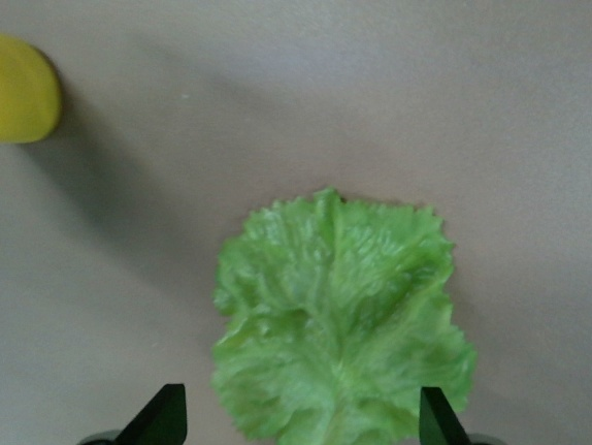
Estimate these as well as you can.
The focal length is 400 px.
Q: Sliding a ruler held flat across the picture from its bottom edge upward, which of the yellow squeeze bottle near (x=31, y=95) or the lettuce near (x=340, y=327) does the ruler reach first?
[1] the lettuce
[2] the yellow squeeze bottle
A: [1]
Q: To group a napkin with the yellow squeeze bottle near (x=31, y=95), which side of the photo, right or left, should it be placed on?
[1] right
[2] left
A: [2]
Q: After img = np.flipud(img), which side of the yellow squeeze bottle near (x=31, y=95) is the lettuce near (x=340, y=327) on, right or left?
[1] left
[2] right
A: [2]
